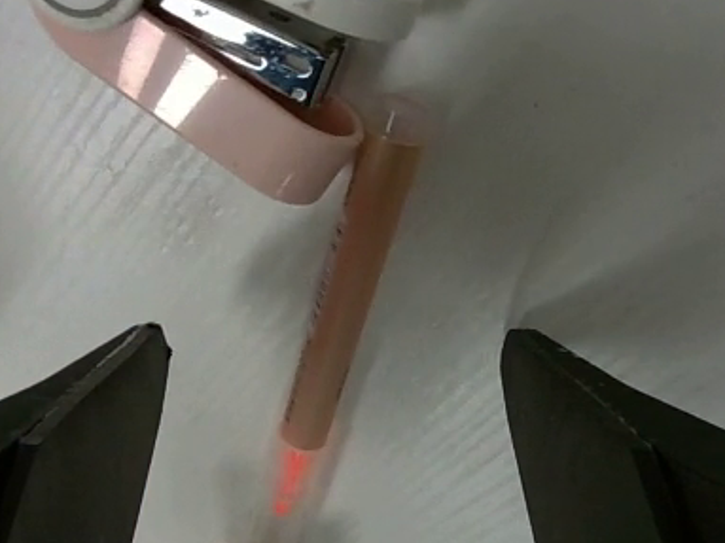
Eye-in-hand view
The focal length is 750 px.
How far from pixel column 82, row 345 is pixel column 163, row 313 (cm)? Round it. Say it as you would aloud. three centimetres
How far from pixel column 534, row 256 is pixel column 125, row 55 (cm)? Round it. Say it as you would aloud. eight centimetres
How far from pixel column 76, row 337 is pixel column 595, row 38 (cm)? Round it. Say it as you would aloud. fourteen centimetres
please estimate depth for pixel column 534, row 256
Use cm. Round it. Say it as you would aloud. fourteen centimetres
